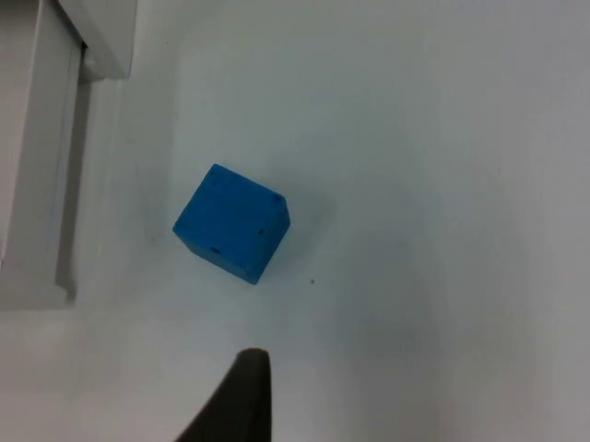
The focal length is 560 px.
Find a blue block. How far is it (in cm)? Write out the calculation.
Pixel: (234, 221)
Edges: (191, 199), (277, 245)
Size in the image = √((277 − 191)² + (245 − 199)²) = 98 px
Physical size ≈ 6.1 cm
Depth = focal length × physical size ÷ size in the image = 560 × 6.1 ÷ 98 = 34.9 cm
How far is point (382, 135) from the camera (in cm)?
39.3
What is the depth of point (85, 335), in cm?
36.0
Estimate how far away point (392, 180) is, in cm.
38.1
